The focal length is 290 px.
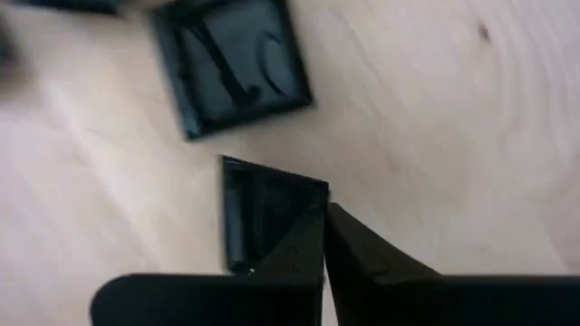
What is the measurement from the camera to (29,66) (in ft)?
0.54

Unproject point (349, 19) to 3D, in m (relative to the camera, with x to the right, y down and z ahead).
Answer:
(0.026, -0.065, 0.131)

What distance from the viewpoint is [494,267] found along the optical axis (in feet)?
0.47

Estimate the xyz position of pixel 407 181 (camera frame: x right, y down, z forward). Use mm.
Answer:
(56, 8, 141)

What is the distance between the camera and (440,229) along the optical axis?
14.3 centimetres

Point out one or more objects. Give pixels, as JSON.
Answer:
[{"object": "small square black dish", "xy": [258, 210]}]

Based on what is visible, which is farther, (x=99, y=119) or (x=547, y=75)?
(x=99, y=119)

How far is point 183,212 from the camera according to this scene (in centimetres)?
16.5

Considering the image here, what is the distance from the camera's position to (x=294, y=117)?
14.4 centimetres

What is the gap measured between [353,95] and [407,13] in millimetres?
41

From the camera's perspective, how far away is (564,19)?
11.7cm

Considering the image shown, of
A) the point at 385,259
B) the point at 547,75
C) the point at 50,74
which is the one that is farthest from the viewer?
the point at 50,74

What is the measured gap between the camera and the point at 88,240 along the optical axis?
0.18 metres

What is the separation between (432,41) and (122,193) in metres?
0.18

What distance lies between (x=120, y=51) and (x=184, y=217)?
9.5cm

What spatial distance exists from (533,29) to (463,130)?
0.05m

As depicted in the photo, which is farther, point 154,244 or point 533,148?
point 154,244

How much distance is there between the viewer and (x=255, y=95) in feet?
0.47
